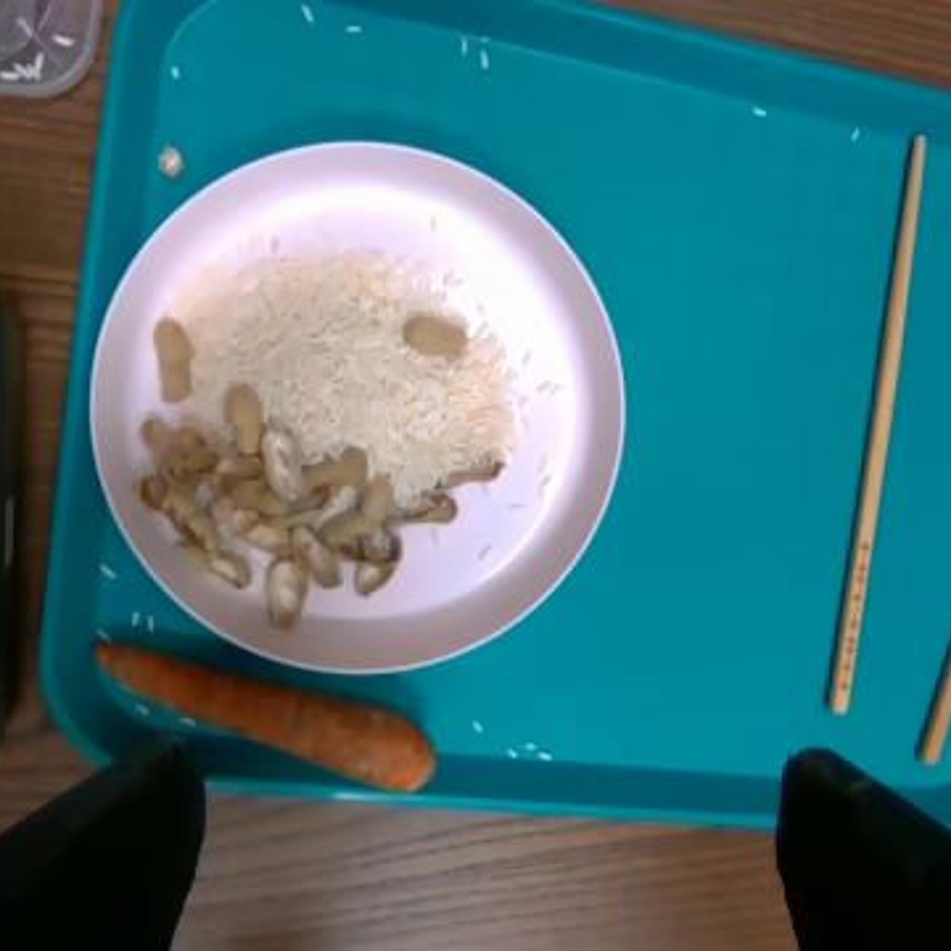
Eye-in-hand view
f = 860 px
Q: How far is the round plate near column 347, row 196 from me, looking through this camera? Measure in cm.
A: 30cm
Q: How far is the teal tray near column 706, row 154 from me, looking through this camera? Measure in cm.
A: 34cm
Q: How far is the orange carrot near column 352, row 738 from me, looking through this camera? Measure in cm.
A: 30cm
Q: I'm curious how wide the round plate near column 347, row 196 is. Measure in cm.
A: 19cm
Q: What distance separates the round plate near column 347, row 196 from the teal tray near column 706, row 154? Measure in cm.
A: 14cm
